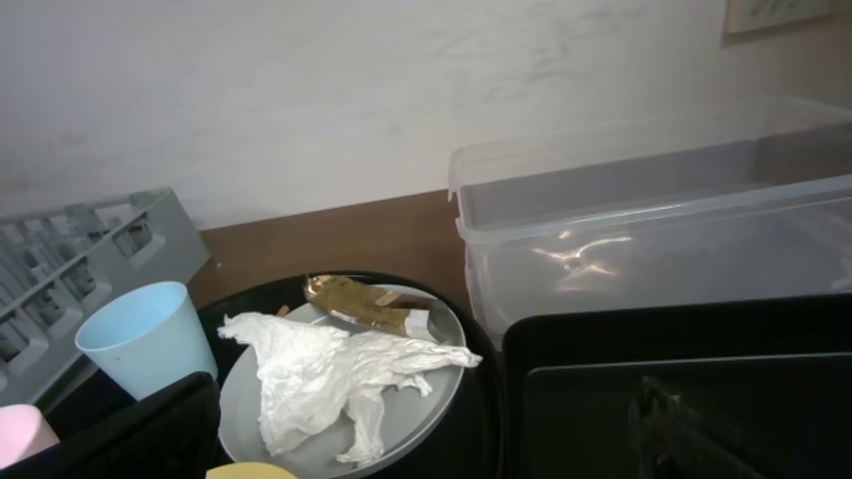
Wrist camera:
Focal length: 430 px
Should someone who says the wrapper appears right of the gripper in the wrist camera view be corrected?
yes
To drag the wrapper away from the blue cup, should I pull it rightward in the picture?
yes
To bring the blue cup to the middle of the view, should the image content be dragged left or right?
right
